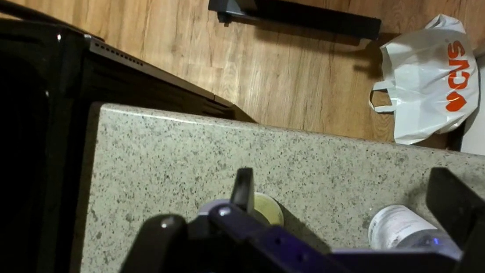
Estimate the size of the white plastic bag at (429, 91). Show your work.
Physical size ≈ 34.9 cm
Edge pixels: (400, 35), (450, 130)
Apparent size = √((450 - 400)² + (130 - 35)²) = 107 px
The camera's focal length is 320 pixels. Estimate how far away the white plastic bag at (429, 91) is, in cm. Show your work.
Depth = focal length · physical size / apparent size = 320 · 34.9 / 107 = 104.4 cm
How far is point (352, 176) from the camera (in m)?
0.46
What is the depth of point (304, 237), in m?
0.47
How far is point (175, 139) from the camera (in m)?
0.49
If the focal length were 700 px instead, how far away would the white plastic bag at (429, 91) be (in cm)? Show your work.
Depth = focal length · physical size / apparent size = 700 · 34.9 / 107 = 228.3 cm
